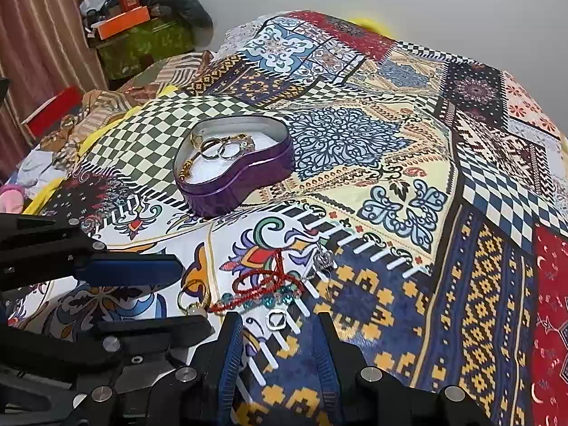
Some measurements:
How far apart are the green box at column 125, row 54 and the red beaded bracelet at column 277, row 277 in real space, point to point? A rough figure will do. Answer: 169 cm.
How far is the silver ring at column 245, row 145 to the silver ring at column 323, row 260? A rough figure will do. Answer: 13 cm.
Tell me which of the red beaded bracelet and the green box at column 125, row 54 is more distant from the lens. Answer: The green box.
